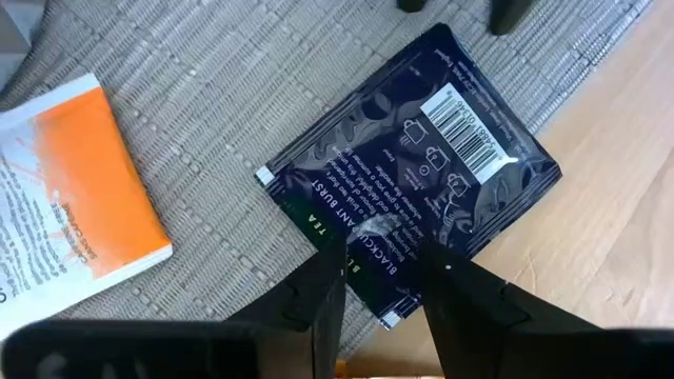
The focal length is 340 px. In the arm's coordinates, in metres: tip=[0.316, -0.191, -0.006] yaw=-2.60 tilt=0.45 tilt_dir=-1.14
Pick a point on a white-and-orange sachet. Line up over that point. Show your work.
White-and-orange sachet: at (73, 200)
Spot straight below the gripper: (371, 252)
Offset right in the image: about -0.088 m
Offset up in the image: about 0.015 m
Image right, in the arm's axes = (cos(yaw), sin(yaw)) = (cos(-2.60), sin(-2.60)) = (-0.857, -0.516)
Image up, in the arm's axes = (-sin(yaw), cos(yaw)) = (0.516, -0.857)
Move = offset right * image right + offset up * image up = -0.088 * (-0.857, -0.516) + 0.015 * (0.516, -0.857) = (0.083, 0.033) m
New position = tip + move = (0.316, -0.191) + (0.083, 0.033) = (0.399, -0.158) m
Distance to move = sqrt(0.083^2 + 0.033^2) = 0.089 m
Lined up before moving (within 0.02 m)? 0.089 >= 0.02, so no
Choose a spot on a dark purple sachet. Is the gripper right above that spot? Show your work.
Dark purple sachet: at (415, 215)
Spot straight below the gripper: (371, 252)
Offset right in the image: about 0.010 m
Offset up in the image: about 0.011 m
Image right, in the arm's axes = (cos(yaw), sin(yaw)) = (cos(-2.60), sin(-2.60)) = (-0.857, -0.516)
Image up, in the arm's axes = (-sin(yaw), cos(yaw)) = (0.516, -0.857)
Move = offset right * image right + offset up * image up = 0.010 * (-0.857, -0.516) + 0.011 * (0.516, -0.857) = (-0.003, -0.015) m
New position = tip + move = (0.316, -0.191) + (-0.003, -0.015) = (0.313, -0.206) m
Distance to move = sqrt((-0.003)^2 + (-0.015)^2) = 0.015 m
Lined up (within 0.02 m)? 0.015 < 0.02, so yes
